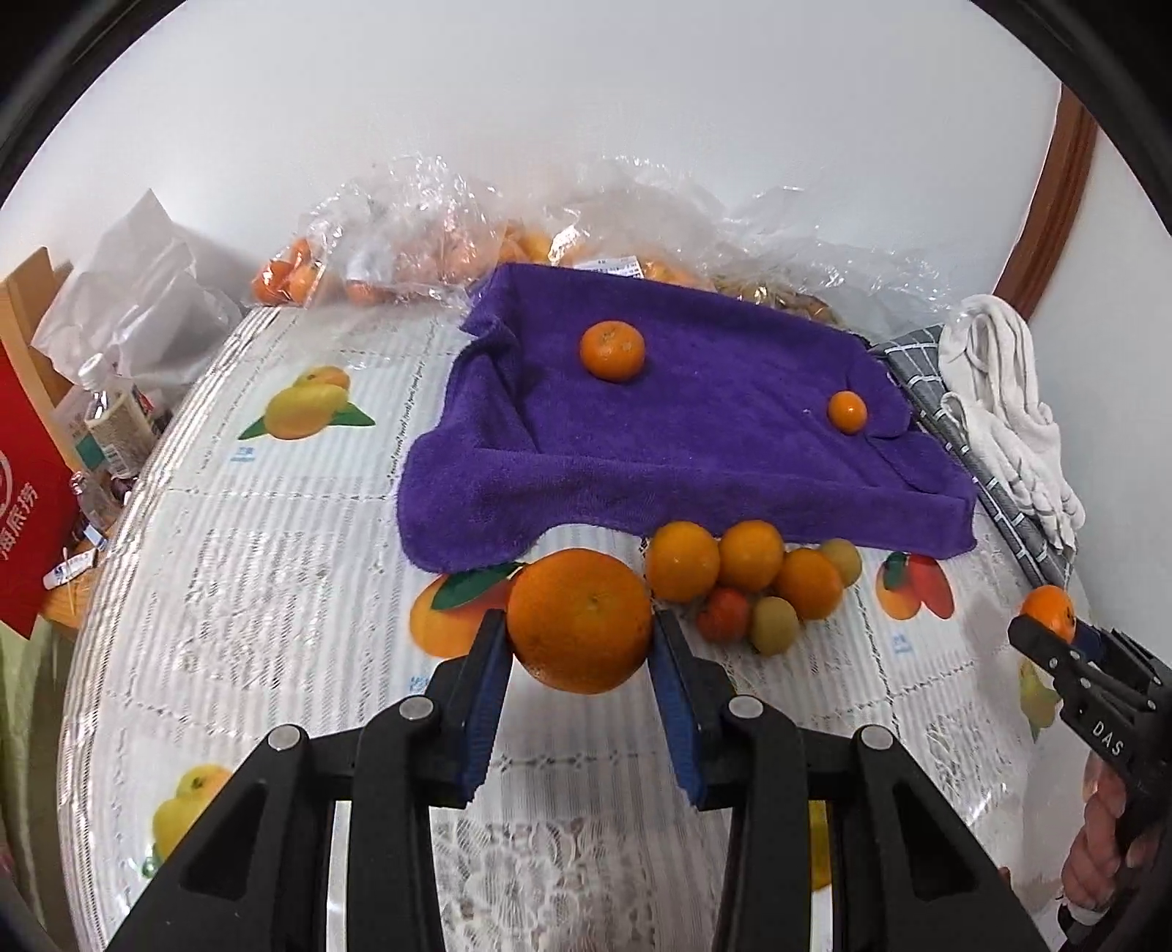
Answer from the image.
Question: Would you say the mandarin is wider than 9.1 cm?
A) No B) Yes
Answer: A) No

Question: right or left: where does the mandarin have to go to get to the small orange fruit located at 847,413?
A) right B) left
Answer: A) right

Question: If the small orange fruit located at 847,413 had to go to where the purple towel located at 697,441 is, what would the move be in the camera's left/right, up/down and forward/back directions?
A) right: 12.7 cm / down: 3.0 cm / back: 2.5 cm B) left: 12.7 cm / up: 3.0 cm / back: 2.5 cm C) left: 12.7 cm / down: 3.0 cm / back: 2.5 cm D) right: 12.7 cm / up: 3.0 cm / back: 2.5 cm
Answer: C) left: 12.7 cm / down: 3.0 cm / back: 2.5 cm

